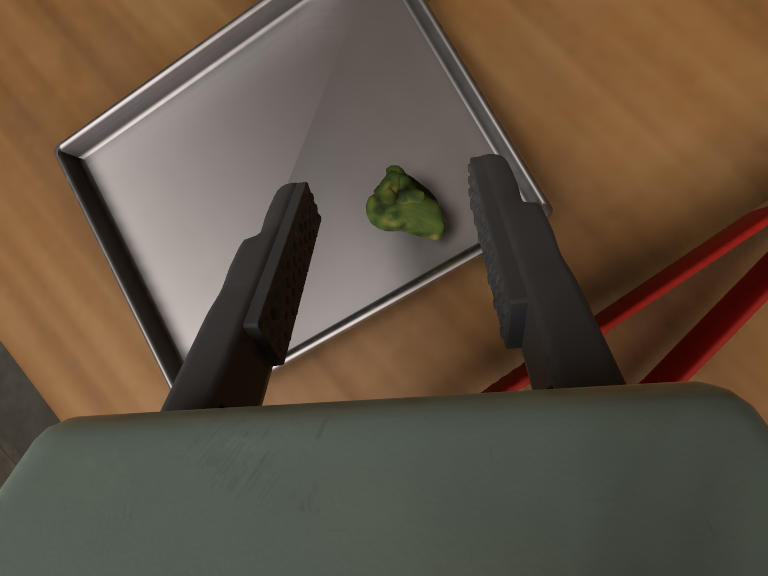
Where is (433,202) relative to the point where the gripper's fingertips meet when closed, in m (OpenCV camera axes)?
(0.019, 0.002, 0.032)

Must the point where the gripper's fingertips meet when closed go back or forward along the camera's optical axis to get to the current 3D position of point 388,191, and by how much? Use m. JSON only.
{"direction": "forward", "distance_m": 0.024}

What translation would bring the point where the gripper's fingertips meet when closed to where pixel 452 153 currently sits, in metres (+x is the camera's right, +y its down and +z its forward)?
(0.030, -0.026, 0.049)

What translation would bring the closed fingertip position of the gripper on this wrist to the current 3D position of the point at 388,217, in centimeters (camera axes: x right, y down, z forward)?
(0.0, 0.8, 3.3)

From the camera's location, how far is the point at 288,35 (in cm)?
19.1

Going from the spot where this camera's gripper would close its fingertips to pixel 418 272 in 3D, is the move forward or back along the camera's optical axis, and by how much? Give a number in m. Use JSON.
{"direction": "forward", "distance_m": 0.051}

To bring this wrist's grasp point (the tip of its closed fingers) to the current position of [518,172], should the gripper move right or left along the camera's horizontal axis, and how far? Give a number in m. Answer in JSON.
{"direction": "right", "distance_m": 0.057}

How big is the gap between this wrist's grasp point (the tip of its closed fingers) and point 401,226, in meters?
0.039

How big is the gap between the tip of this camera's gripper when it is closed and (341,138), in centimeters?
7.1

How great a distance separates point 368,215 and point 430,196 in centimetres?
2.8

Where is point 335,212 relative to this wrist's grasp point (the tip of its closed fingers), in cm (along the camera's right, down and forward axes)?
(-2.6, 0.1, 5.7)

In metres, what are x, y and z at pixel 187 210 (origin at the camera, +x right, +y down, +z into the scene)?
(-0.104, -0.041, 0.198)

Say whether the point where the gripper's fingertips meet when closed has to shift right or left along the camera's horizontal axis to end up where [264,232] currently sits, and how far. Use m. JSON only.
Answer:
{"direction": "left", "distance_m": 0.035}

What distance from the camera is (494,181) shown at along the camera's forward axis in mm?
100

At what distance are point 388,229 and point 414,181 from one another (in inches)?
0.95

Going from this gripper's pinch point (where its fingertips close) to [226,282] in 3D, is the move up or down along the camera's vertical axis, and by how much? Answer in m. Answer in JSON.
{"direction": "down", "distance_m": 0.037}

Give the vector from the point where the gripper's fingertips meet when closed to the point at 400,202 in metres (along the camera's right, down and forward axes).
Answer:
(0.005, 0.002, 0.030)

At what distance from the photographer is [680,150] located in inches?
6.58

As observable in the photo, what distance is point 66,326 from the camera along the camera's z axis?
21.3 cm

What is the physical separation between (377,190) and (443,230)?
36mm
